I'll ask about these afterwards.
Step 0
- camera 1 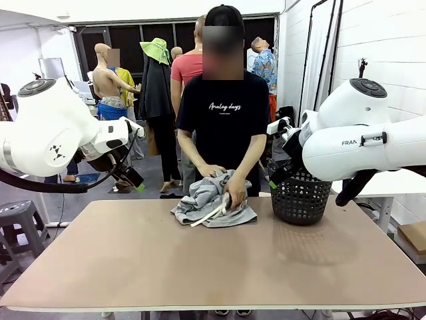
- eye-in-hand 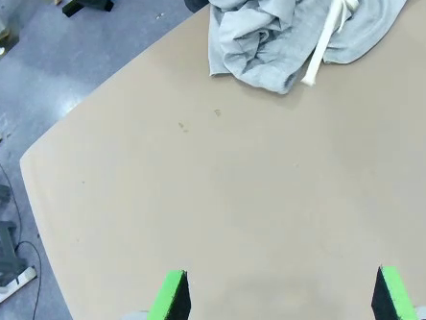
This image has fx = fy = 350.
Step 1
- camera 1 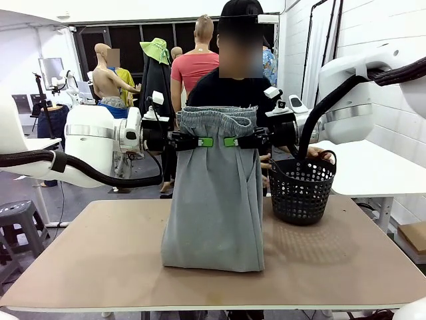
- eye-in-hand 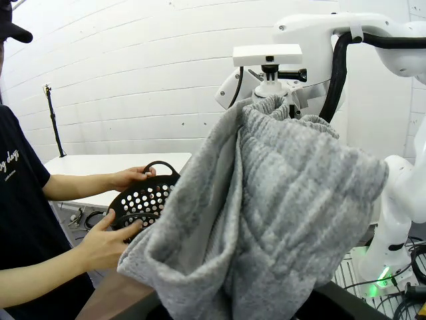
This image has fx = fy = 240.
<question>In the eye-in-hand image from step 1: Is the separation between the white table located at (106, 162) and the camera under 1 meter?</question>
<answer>No.</answer>
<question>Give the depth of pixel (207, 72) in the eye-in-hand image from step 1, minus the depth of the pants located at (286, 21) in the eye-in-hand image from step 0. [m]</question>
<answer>1.17 meters.</answer>
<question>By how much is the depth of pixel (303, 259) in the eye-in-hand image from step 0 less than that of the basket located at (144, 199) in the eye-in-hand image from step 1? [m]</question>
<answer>0.28 meters.</answer>
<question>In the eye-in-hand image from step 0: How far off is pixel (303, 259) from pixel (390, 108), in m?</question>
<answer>About 0.22 meters.</answer>
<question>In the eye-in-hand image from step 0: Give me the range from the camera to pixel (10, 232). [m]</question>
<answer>About 1.72 meters.</answer>
